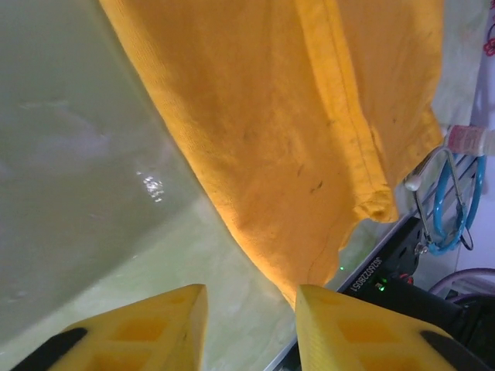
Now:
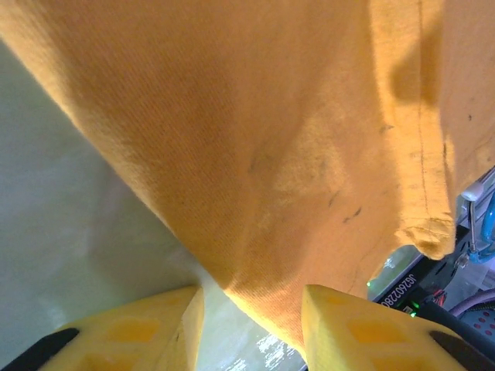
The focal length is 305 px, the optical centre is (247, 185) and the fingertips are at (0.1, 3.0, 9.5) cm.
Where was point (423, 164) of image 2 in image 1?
[360, 147]
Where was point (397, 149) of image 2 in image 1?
[342, 138]
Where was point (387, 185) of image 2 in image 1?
[340, 167]
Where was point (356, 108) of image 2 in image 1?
[307, 106]
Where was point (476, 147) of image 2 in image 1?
[405, 145]
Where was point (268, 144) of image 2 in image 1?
[253, 123]
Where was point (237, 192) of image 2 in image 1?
[236, 153]
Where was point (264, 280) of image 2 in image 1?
[258, 224]
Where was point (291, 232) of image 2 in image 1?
[273, 191]
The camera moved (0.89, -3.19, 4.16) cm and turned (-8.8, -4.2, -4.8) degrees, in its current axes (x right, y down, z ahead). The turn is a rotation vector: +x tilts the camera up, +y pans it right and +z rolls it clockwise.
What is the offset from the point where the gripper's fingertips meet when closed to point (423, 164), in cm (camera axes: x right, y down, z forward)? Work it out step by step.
Match in image 1: (360, 147)
Lens distortion: small
Without the rotation = (360, 147) rotated by (8.8, 4.2, 4.8) degrees = (395, 107)
Disparity in y = 107 - 164 = -57 px
Pixels from centre = 107 - 185 = -78 px
Depth = (focal length * move down - pixels from centre * move ahead) / disparity = (305 * (-3.19) - (-78) * 4.16) / (-57) = (-972.95 - (-324.48)) / (-57) = -648.47 / (-57) = 11.4 cm
Right of the camera = (x - centre x) * depth / focal length = (423 - 247) * 11.4 / 305 = 6.6 cm
Down from the camera = (y - centre y) * depth / focal length = (164 - 185) * 11.4 / 305 = -0.8 cm
Offset = (right, down, depth) - fingertips = (6.6, -0.8, 11.4) - (0.1, 3.0, 9.5) = (6.5, -3.8, 1.9) cm
Would closing now pinch that exact spot? no
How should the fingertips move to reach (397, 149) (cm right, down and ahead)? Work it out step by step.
Match in image 1: (342, 138)
Lens distortion: small
Without the rotation = (342, 138) rotated by (8.8, 4.2, 4.8) degrees = (377, 96)
Disparity in y = 96 - 149 = -53 px
Pixels from centre = 96 - 185 = -89 px
Depth = (focal length * move down - pixels from centre * move ahead) / disparity = (305 * (-3.19) - (-89) * 4.16) / (-53) = (-972.95 - (-370.24)) / (-53) = -602.71 / (-53) = 11.4 cm
Right of the camera = (x - centre x) * depth / focal length = (397 - 247) * 11.4 / 305 = 5.6 cm
Down from the camera = (y - centre y) * depth / focal length = (149 - 185) * 11.4 / 305 = -1.3 cm
Offset = (right, down, depth) - fingertips = (5.6, -1.3, 11.4) - (0.1, 3.0, 9.5) = (5.5, -4.3, 1.9) cm
Would closing now pinch that exact spot? no
